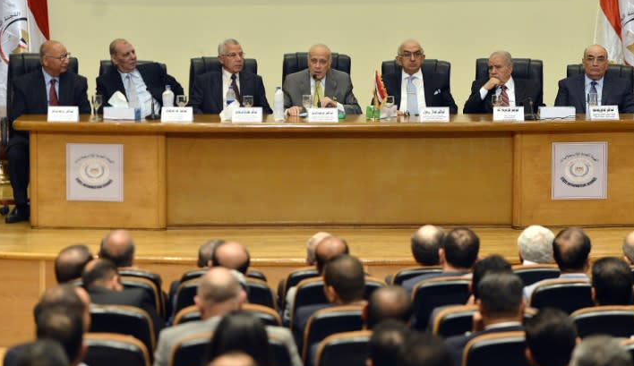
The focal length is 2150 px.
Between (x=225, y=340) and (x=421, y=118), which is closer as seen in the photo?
(x=225, y=340)

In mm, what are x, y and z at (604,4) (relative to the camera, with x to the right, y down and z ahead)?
(2560, -1584, 19071)

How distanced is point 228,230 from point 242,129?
83 centimetres

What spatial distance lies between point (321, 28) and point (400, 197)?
18.9ft

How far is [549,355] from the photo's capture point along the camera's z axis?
6.55 metres

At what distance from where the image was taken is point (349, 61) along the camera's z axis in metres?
16.7

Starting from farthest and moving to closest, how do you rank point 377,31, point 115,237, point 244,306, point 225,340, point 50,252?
1. point 377,31
2. point 50,252
3. point 115,237
4. point 244,306
5. point 225,340

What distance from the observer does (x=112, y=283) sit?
27.7ft

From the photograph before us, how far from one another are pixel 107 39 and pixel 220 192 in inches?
237

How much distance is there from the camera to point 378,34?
19.6 metres

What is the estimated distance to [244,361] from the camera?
17.7 ft

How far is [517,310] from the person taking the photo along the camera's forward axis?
24.3 feet

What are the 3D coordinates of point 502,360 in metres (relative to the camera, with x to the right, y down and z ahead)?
(0.61, 0.58, 7.01)

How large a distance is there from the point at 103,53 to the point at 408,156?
252 inches

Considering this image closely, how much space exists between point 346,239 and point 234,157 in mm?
1040

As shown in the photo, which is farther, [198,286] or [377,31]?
[377,31]

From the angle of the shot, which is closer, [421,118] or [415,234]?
[415,234]

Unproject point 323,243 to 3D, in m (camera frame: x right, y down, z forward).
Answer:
(0.03, 0.26, 9.24)

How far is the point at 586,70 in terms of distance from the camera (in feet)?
52.3

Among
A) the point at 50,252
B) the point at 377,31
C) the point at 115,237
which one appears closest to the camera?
the point at 115,237

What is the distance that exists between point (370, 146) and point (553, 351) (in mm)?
7476

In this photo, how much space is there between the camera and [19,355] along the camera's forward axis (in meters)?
5.66

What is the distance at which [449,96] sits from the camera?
16388 mm
